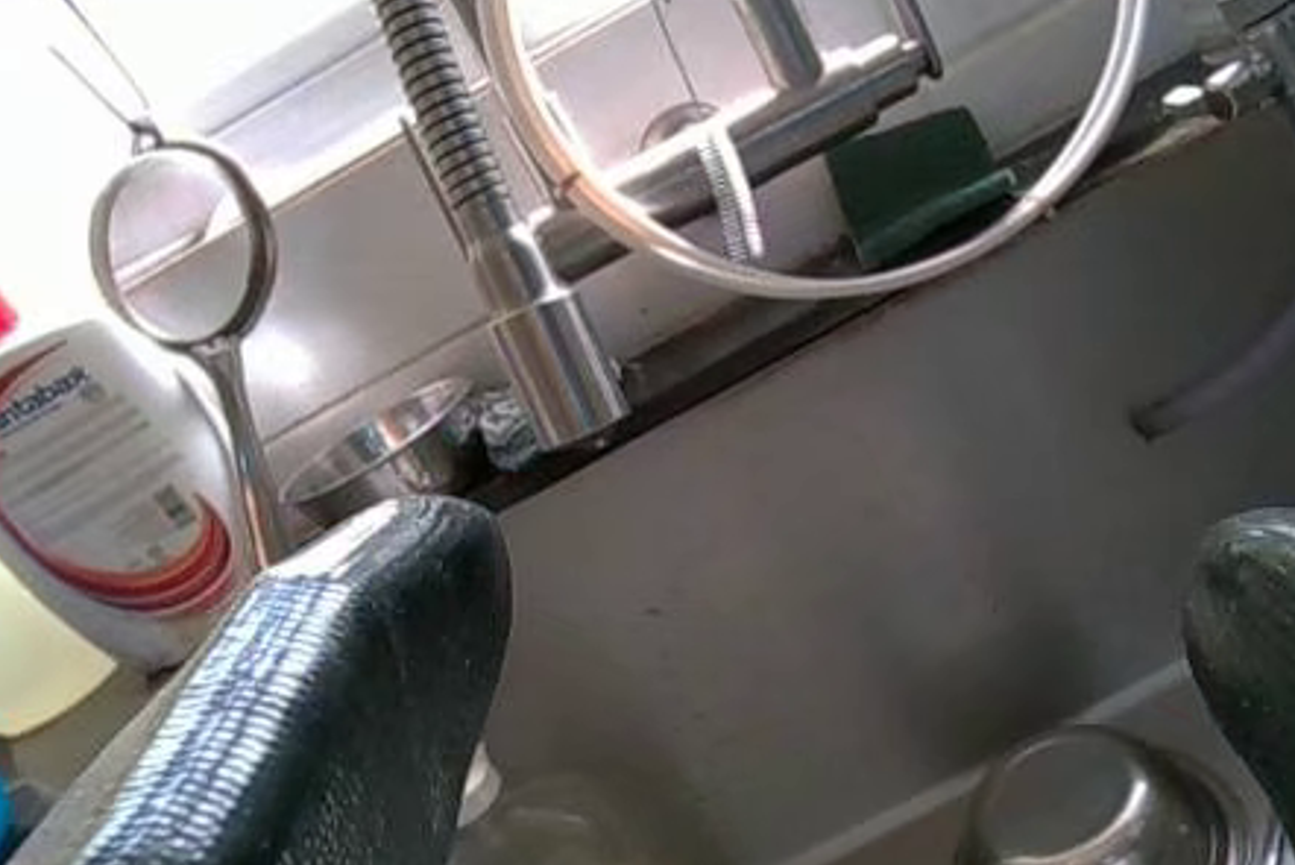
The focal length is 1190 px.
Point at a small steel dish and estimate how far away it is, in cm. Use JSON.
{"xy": [414, 450], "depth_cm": 44.8}
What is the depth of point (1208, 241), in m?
0.453
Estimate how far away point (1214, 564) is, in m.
0.098
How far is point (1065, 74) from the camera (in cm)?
48.4
